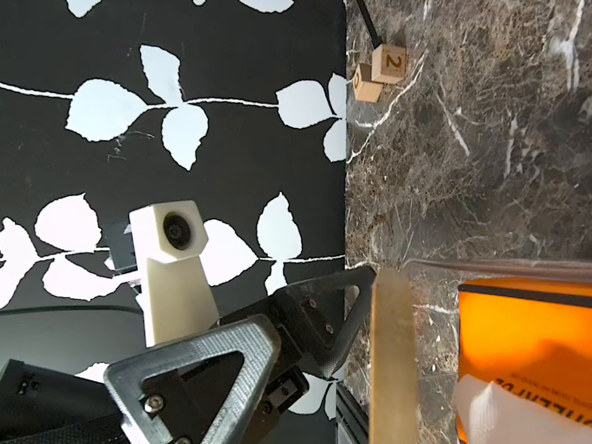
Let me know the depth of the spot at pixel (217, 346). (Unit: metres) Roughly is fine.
0.18 m
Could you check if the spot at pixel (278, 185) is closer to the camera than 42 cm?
nope
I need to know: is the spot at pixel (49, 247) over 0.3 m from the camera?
yep
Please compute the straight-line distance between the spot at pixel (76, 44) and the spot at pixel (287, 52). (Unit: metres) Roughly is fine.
0.29 m
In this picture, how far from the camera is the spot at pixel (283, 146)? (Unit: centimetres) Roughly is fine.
73 cm
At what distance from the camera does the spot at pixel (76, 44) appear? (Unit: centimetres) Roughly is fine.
69 cm
